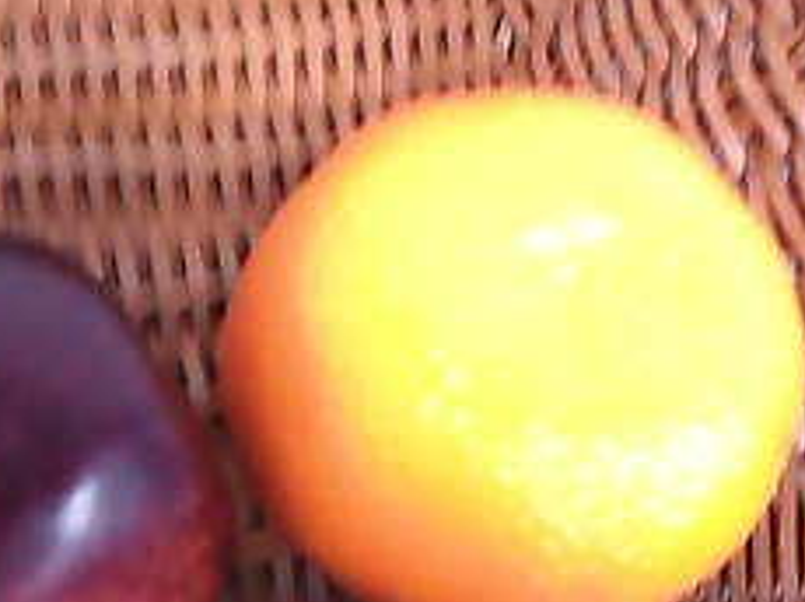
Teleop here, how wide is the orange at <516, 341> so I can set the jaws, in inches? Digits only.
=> 3
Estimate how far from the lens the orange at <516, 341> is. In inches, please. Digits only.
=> 8
